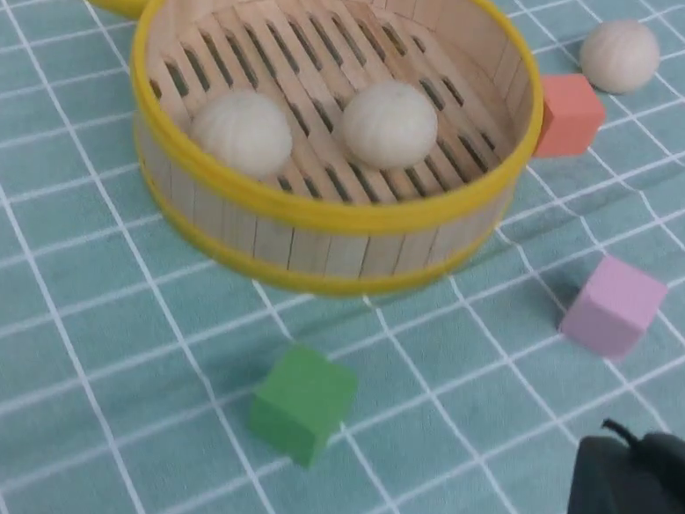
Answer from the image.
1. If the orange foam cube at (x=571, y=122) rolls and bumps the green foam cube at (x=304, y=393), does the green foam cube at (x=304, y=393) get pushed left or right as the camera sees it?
Left.
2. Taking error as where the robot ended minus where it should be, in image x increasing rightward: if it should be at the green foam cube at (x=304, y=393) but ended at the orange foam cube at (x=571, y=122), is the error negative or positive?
Positive.
